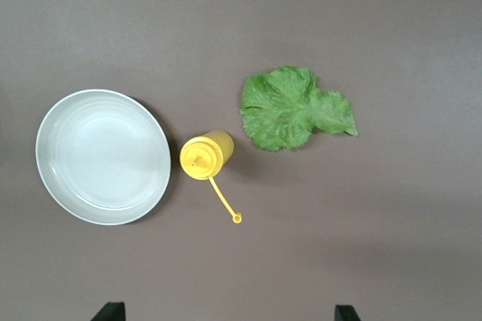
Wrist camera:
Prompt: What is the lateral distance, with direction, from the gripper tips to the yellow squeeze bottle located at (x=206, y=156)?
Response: 40 millimeters to the left

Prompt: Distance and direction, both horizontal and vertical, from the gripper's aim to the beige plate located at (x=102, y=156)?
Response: 216 millimeters to the left, 57 millimeters up

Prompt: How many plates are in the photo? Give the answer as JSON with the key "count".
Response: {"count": 1}

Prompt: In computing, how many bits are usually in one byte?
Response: Eight bits

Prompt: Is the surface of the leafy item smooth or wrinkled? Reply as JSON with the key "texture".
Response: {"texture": "wrinkled"}

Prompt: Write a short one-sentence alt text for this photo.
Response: A pale round plate, a yellow squeeze bottle and a green leaf lie on a plain brownish-grey surface.

